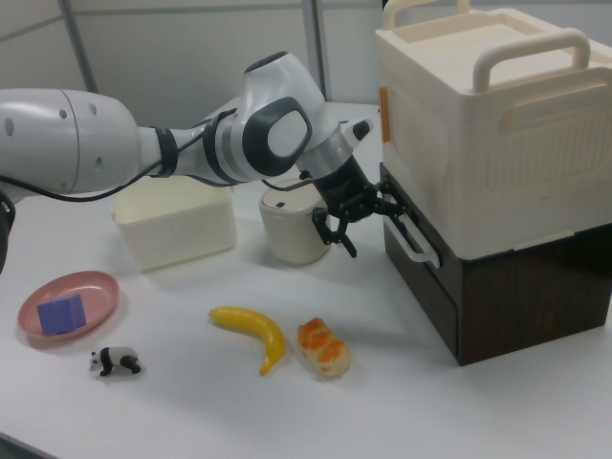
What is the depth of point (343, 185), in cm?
85.1
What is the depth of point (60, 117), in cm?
56.6
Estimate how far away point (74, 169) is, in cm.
58.0
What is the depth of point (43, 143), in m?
0.553
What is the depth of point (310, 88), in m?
0.792
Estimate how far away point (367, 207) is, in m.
0.889
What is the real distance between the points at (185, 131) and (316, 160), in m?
0.185
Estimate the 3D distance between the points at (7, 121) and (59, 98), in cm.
6.0
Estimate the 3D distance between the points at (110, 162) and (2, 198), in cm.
11.0
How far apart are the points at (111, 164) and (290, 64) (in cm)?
29.4
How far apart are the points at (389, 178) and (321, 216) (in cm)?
12.3
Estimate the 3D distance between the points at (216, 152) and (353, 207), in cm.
24.0
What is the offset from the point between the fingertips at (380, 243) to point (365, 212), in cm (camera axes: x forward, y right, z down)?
-4.3, -2.8, -4.9
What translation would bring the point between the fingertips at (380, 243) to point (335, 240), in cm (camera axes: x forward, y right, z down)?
-0.5, -7.4, -0.5
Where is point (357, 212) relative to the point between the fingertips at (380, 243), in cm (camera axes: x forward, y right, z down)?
-4.3, -4.1, -4.9
